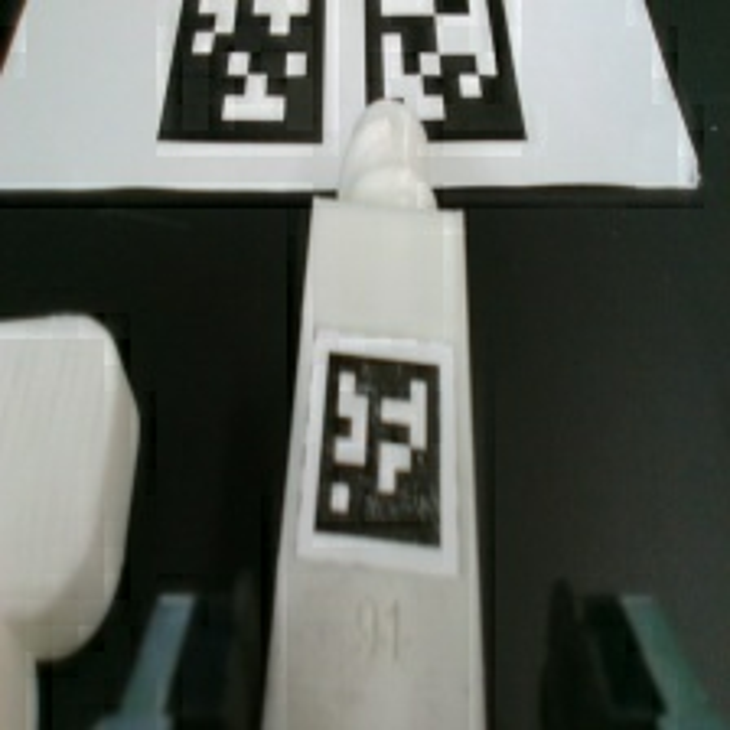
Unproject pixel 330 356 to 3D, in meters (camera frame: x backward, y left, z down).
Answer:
(-0.090, 0.007, 0.000)

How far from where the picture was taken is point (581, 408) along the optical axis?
0.403 ft

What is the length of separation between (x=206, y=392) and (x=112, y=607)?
0.106ft

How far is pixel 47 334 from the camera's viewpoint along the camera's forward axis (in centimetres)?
10.1

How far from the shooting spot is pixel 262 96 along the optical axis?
158 millimetres

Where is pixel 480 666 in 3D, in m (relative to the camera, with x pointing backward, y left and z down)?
(-0.074, -0.016, 0.025)

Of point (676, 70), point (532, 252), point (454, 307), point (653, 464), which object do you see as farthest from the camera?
point (676, 70)

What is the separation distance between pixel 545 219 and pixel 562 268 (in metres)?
0.010

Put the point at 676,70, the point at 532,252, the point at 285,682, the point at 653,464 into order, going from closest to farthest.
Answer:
the point at 285,682 → the point at 653,464 → the point at 532,252 → the point at 676,70

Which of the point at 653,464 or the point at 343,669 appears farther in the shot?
the point at 653,464

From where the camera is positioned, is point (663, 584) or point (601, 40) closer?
point (663, 584)

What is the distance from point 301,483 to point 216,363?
2.02 inches

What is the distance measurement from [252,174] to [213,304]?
0.091 ft

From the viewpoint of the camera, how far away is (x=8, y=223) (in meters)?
0.138

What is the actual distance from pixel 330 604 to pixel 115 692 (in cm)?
5.1

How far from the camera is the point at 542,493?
115 mm

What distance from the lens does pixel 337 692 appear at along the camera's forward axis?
71 mm

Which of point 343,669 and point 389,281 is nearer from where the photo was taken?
point 343,669

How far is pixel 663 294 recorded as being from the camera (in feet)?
0.444

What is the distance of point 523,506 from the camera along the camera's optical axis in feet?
0.373

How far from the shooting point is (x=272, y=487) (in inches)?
4.49

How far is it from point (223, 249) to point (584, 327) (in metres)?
0.094

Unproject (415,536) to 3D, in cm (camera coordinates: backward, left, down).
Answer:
(-7.9, -0.7, 1.5)
